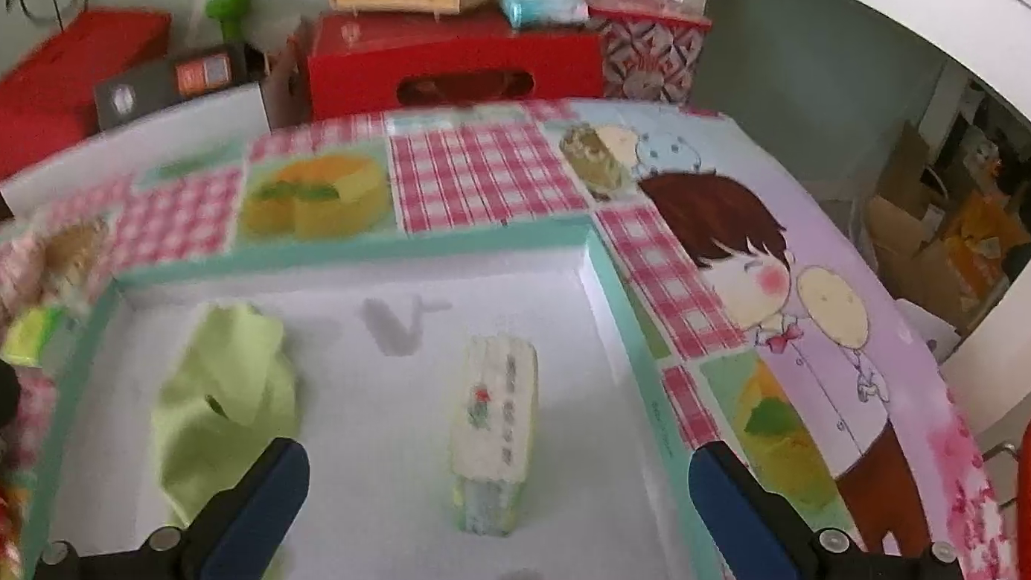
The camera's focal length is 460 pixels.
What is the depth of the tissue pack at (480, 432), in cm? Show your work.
Real size ≈ 2.3 cm
Edges: (450, 430), (534, 438)
Size in the image = sqrt((534 - 450)^2 + (438 - 430)^2) = 84 px
Depth = focal length * real size / size in the image = 460 * 2.3 / 84 = 12.6 cm
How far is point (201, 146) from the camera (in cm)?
37.2
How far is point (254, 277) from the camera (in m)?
0.226
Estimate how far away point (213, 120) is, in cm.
36.2
